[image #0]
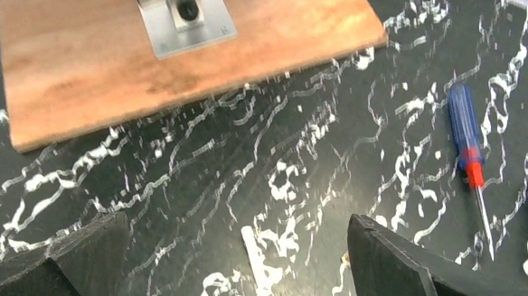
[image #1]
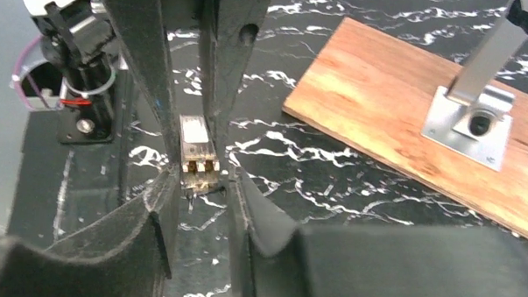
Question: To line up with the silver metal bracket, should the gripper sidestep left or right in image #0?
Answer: left

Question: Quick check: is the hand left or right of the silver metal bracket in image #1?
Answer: left

